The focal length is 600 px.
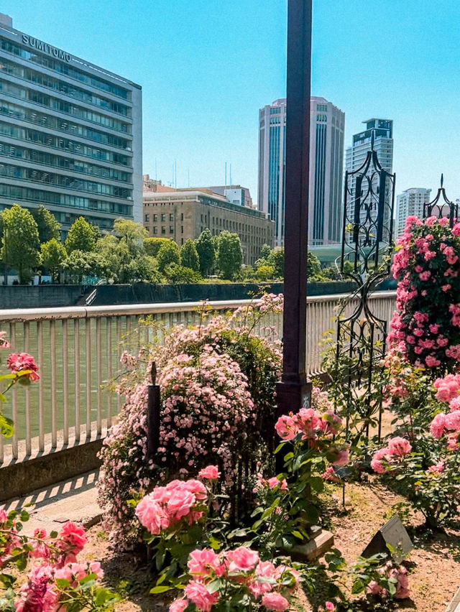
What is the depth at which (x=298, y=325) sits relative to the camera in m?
3.04

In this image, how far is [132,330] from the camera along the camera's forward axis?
179 inches

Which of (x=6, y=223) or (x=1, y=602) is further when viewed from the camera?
(x=6, y=223)

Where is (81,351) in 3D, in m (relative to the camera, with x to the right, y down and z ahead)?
(-1.06, 0.33, 4.25)

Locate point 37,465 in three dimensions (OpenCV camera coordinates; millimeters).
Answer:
(-1220, 1007, 3770)

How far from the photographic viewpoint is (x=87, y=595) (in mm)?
1552

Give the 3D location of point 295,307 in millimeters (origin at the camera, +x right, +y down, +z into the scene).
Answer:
(330, 9, 3029)

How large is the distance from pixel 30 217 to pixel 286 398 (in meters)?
79.2

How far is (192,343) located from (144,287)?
7607cm

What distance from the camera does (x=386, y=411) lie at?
6.34 metres

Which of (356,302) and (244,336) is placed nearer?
(244,336)

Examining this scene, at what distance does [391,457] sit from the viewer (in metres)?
3.34

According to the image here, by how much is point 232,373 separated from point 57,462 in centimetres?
162

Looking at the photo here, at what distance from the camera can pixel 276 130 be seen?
1719 cm

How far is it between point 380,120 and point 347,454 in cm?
1083

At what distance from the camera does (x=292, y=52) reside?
117 inches

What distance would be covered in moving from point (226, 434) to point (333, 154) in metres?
54.0

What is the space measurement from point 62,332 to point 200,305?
3.23ft

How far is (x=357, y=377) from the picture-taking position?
4.88 m

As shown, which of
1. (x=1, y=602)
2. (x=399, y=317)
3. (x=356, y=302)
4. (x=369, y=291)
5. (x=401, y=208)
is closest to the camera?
(x=1, y=602)

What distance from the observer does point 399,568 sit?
2402 millimetres

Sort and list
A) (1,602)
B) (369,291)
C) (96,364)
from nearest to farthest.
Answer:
(1,602)
(96,364)
(369,291)

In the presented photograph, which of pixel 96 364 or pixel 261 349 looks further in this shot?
pixel 96 364
